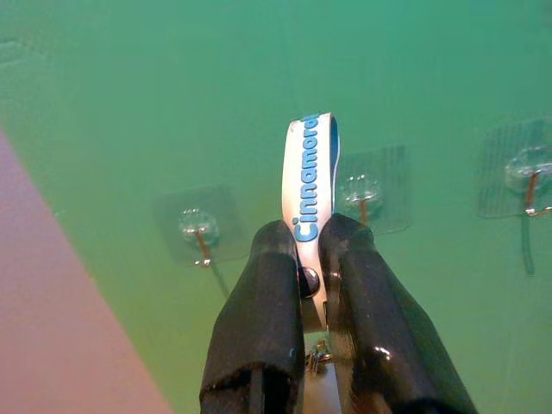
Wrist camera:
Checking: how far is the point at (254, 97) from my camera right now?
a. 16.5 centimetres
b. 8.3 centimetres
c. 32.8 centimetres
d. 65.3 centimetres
a
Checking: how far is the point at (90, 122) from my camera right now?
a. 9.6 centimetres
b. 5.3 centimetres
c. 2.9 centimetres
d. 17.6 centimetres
d
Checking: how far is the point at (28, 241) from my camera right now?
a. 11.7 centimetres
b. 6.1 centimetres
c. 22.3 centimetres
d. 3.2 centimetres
c
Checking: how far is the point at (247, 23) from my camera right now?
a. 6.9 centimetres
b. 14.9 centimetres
b
